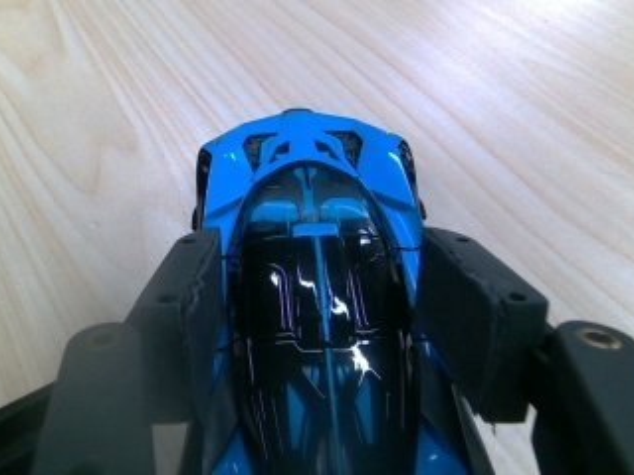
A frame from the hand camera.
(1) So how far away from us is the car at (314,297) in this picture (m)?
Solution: 0.085
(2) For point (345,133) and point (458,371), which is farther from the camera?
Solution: point (345,133)
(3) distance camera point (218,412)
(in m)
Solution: 0.080
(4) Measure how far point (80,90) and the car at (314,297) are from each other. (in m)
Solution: 0.156
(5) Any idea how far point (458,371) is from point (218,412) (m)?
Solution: 0.045
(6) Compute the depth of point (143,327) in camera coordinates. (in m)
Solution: 0.067
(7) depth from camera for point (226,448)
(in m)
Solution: 0.076
